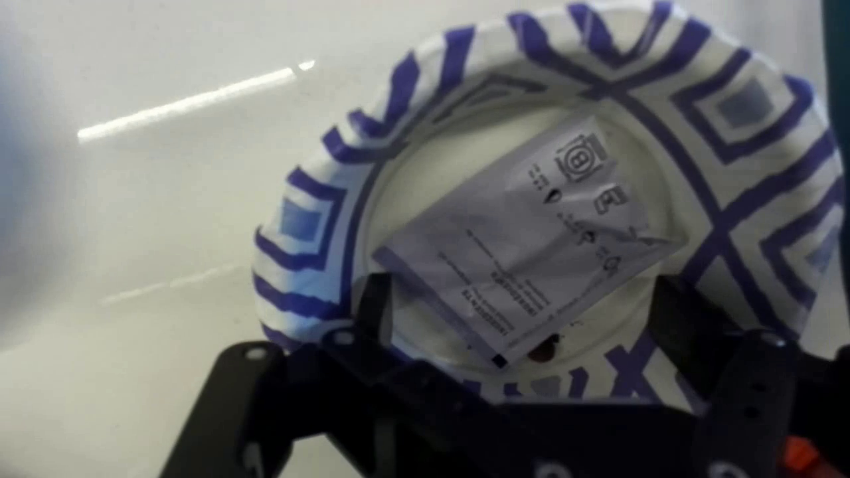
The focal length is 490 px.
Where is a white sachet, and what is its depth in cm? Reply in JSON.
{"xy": [531, 233], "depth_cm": 14.9}
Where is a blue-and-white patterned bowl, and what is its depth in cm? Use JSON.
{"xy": [750, 175], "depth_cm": 11.6}
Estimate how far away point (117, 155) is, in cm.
14.1
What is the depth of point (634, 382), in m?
0.161
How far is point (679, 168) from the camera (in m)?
0.134
